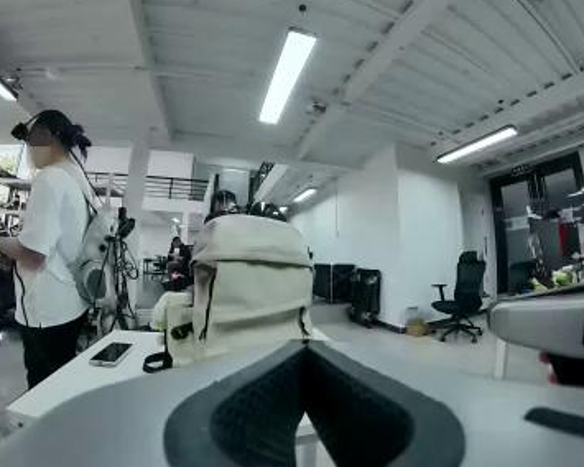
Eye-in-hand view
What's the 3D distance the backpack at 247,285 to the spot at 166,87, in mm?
About 2865mm
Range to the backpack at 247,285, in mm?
About 533mm
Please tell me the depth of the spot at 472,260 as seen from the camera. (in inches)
About 116.2in
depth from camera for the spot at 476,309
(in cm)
About 273.2cm
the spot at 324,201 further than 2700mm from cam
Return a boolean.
True
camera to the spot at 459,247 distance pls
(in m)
About 3.738m
